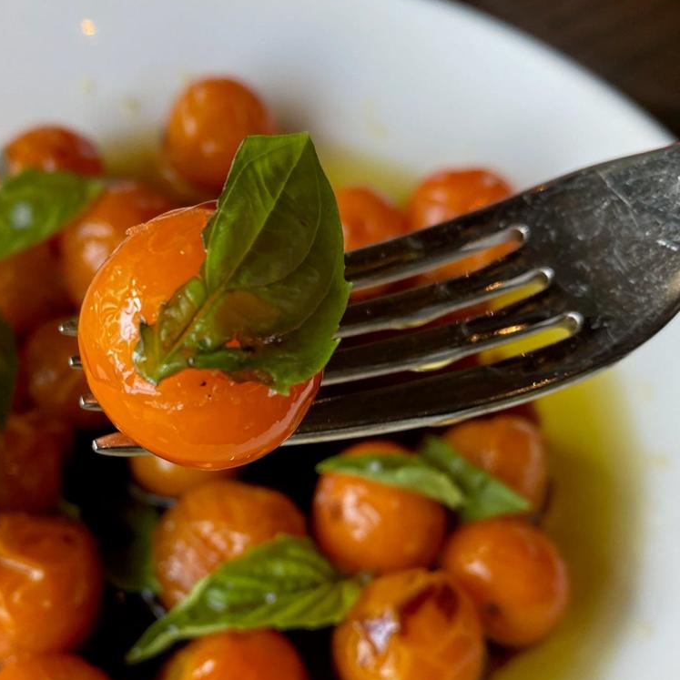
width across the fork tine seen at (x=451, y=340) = 0.5cm
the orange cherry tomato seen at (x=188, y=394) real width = 2.4cm
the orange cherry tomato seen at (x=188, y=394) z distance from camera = 16.0cm
